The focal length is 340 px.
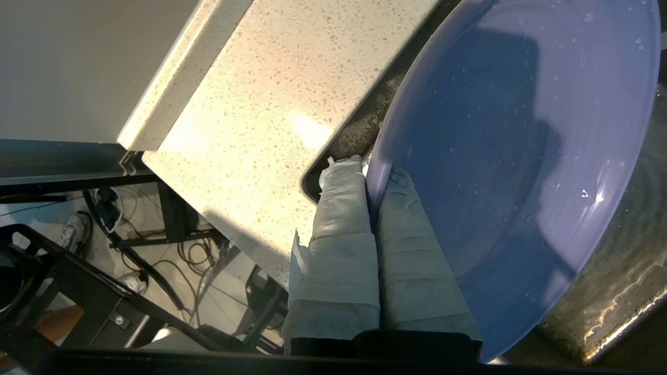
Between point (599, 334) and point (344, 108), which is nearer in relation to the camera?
point (344, 108)

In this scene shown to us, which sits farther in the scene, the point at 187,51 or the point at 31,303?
the point at 31,303

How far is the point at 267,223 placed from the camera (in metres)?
0.359

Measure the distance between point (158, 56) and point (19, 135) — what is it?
12.5cm

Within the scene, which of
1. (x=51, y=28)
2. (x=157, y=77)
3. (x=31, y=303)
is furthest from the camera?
(x=31, y=303)

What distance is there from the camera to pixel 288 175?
350mm

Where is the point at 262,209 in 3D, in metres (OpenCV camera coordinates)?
(-0.078, 0.021, 0.358)

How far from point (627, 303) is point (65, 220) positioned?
1734mm

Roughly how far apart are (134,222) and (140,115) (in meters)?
1.139

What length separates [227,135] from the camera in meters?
0.357

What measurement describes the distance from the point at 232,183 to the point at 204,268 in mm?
987

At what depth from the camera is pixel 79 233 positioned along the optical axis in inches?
51.97

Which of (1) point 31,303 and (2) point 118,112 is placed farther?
(1) point 31,303

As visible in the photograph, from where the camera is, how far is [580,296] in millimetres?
511

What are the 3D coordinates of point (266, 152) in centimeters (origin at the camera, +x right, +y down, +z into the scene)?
(-7.2, -3.8, 35.1)

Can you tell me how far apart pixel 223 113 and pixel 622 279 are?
61.0cm

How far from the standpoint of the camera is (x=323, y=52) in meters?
0.330

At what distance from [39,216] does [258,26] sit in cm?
154.2

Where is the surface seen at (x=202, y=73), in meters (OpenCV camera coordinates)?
(-0.138, -0.120, 0.347)

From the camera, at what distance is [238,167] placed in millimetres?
359

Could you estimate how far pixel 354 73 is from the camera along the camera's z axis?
1.072 ft

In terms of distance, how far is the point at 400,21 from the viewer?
1.030 ft

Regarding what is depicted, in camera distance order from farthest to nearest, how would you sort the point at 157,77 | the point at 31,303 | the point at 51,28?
1. the point at 31,303
2. the point at 157,77
3. the point at 51,28
